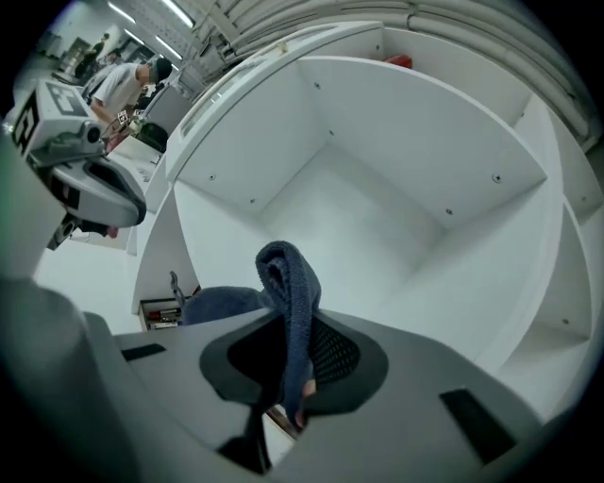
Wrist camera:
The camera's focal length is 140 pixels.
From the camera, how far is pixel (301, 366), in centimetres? Around 7.5 centimeters.
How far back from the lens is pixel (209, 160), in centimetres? Around 21.4 centimeters.
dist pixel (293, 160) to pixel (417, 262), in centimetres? Around 37.9 centimeters.
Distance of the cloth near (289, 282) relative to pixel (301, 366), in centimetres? Around 5.8 centimeters.
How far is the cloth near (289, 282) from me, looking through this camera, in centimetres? Around 9.3 centimeters.
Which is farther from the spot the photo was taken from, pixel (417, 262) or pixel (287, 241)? Pixel (287, 241).
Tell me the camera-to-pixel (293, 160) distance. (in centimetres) Around 34.5 centimeters.
